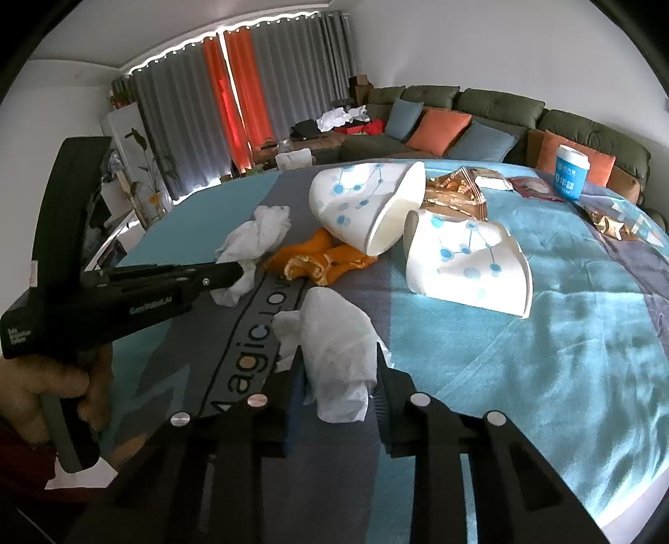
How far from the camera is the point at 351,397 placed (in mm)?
93

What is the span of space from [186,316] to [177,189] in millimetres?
3903

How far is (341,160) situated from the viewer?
215.6 centimetres

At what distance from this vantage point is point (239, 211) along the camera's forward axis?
0.307 metres

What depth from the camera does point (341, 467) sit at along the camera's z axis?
3.69 inches

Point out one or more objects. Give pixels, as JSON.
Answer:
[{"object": "upright blue cup", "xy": [571, 172]}]

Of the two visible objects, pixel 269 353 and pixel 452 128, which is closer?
pixel 269 353

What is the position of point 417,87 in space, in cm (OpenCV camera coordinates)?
(74.1, -187.5, 173.4)

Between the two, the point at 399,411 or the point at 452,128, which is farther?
the point at 452,128

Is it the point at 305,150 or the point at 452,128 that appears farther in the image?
the point at 452,128

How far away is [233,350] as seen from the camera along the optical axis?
150 millimetres

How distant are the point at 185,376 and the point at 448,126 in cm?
190.2

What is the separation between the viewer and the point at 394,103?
1842mm

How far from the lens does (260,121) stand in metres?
2.920

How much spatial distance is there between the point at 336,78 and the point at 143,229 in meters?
3.290

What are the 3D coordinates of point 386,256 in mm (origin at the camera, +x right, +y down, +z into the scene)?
(38, -26, 196)

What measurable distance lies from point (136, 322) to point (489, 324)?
185mm

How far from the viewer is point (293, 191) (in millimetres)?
320
